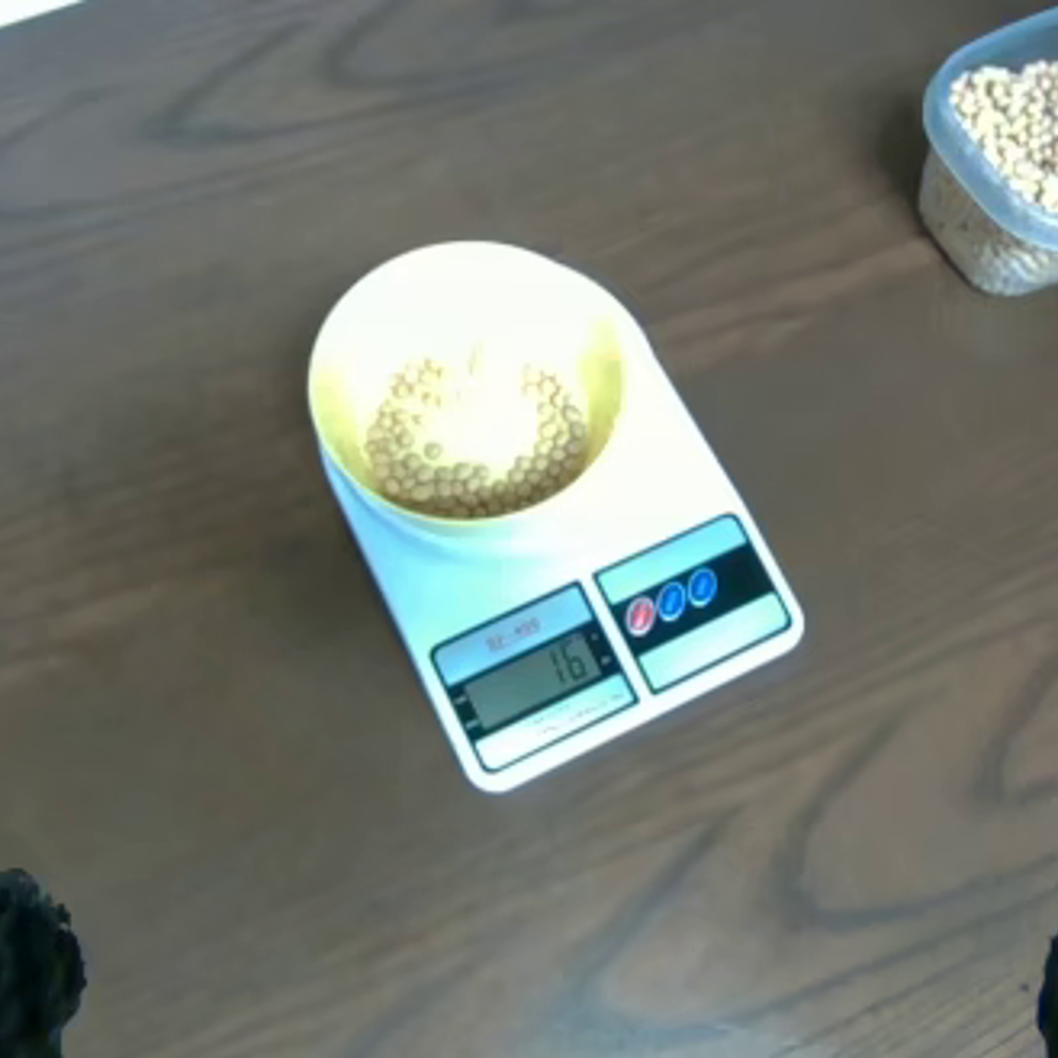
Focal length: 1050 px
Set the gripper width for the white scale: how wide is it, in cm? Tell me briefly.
Around 14.9 cm, I'd say.
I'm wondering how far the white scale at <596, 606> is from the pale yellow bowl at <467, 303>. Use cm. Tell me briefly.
Roughly 13.3 cm.
